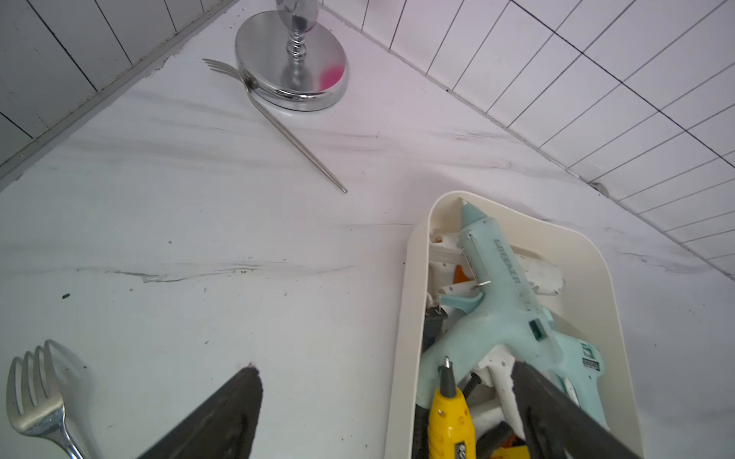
Q1. At what distance from the camera does the stand at pixel x=293, y=67 appear?
Options: 0.086 m | 0.171 m | 0.338 m | 0.669 m
A1. 0.338 m

Q2. At what distance from the camera does the spot at x=561, y=233 appear?
Options: 0.214 m | 0.327 m
A2. 0.327 m

Q3. At what distance from the camera does the spot at x=470, y=310 appear?
Options: 0.454 m | 0.829 m | 0.248 m
A3. 0.248 m

Q4. At what distance from the camera does the spot at x=133, y=139 appear?
Options: 0.133 m | 0.528 m | 0.265 m
A4. 0.265 m

Q5. At what distance from the camera does the spot at x=207, y=46 appear?
Options: 0.326 m | 0.638 m
A5. 0.326 m

Q6. At what distance from the camera does the spot at x=191, y=361 appear?
Options: 0.224 m | 0.452 m
A6. 0.224 m

Q7. Let me know the depth of the spot at x=489, y=33.
Options: 0.258 m | 0.855 m | 0.384 m | 0.573 m
A7. 0.384 m

Q8. How far does the camera sit from the spot at x=80, y=393?
Options: 0.042 m | 0.091 m | 0.197 m | 0.429 m
A8. 0.197 m

